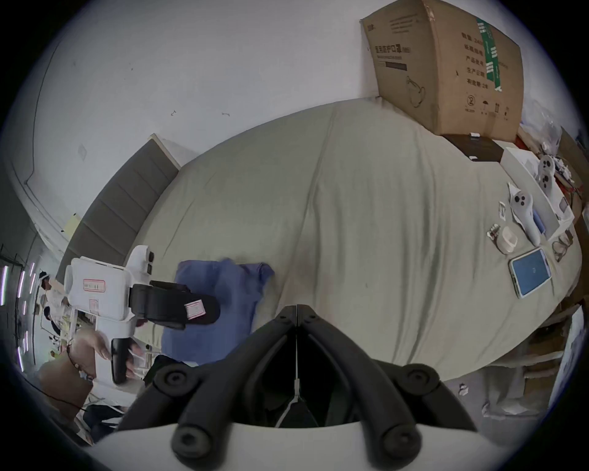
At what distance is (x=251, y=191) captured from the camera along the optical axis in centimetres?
47.9

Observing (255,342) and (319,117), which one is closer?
(255,342)

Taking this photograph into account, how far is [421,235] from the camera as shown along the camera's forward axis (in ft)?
0.807

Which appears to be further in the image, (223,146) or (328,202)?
(223,146)

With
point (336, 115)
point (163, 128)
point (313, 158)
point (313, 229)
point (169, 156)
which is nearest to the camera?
point (313, 229)

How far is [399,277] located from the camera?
0.741ft

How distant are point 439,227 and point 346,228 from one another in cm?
17.5

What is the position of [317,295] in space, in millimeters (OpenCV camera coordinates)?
(36, 91, 256)

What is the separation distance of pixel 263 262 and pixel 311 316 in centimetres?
24.4

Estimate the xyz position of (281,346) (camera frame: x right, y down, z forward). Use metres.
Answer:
(-0.006, 0.053, 0.072)

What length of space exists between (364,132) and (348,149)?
5.27 inches

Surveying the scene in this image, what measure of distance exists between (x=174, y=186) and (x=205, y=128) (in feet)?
1.487

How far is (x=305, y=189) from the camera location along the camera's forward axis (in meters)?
0.403

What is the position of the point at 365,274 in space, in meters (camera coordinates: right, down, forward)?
(0.109, 0.059, 0.249)

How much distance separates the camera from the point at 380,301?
21.9cm

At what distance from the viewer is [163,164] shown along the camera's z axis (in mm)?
989

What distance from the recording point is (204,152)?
1083 mm

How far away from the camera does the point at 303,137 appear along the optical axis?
59.1 centimetres

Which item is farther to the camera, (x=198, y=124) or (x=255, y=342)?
(x=198, y=124)

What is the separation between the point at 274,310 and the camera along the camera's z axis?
0.264 m

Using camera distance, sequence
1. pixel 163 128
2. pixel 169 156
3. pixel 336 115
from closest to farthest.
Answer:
pixel 336 115 < pixel 163 128 < pixel 169 156

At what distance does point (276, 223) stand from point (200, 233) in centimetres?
25.0

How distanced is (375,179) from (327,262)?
0.733ft
